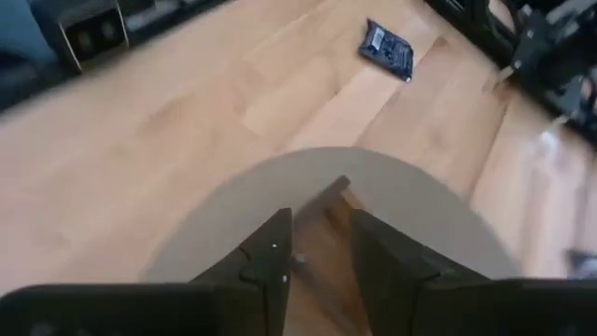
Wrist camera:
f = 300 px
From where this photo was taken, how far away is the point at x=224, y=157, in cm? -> Estimated at 24.7 cm.
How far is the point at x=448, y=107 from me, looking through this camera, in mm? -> Roughly 374 mm.
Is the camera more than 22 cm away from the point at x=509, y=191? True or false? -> true
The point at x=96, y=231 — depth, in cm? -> That's 19.5 cm.
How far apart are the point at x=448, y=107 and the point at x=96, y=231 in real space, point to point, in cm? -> Around 38.4 cm, point to point.
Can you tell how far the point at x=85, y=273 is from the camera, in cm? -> About 18.5 cm from the camera.
